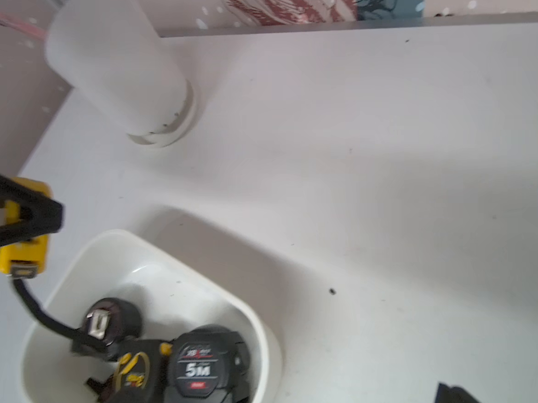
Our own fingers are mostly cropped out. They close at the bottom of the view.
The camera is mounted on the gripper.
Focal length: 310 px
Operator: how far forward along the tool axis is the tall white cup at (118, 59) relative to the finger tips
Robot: 300 millimeters
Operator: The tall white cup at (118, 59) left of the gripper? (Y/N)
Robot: Y
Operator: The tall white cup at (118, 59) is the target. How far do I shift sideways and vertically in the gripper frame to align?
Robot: left by 181 millimeters / up by 89 millimeters
